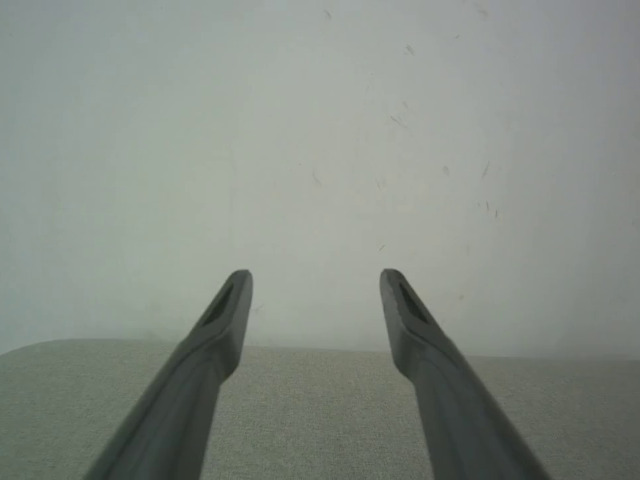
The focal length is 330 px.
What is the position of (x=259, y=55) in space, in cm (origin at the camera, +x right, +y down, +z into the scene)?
(-8.5, -25.8, 45.2)

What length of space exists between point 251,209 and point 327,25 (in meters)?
0.285

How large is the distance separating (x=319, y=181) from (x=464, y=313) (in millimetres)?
346

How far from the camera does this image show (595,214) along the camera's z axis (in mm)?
526

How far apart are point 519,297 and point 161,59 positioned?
2.248 feet

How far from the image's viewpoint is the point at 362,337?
594 millimetres

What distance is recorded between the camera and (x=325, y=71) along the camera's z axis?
1.504ft

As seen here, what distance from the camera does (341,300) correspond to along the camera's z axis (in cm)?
57.1

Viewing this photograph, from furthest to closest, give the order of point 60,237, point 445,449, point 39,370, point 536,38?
point 60,237 > point 536,38 > point 39,370 > point 445,449

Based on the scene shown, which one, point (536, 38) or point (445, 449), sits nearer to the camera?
point (445, 449)

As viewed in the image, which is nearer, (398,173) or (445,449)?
(445,449)

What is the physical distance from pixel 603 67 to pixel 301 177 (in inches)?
18.81

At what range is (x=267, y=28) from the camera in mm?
441

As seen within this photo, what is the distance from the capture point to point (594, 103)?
18.52 inches

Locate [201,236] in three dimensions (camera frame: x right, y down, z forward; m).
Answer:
(-0.192, -0.006, 0.535)

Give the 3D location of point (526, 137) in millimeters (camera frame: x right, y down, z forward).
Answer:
(315, -157, 487)

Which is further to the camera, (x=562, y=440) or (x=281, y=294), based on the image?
(x=281, y=294)

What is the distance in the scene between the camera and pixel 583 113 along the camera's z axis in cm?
47.5

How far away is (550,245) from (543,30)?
0.333 m

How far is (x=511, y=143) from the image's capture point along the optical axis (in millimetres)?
490

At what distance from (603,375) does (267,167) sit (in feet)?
1.807

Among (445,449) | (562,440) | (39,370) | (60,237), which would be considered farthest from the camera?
(60,237)

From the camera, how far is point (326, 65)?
456 millimetres
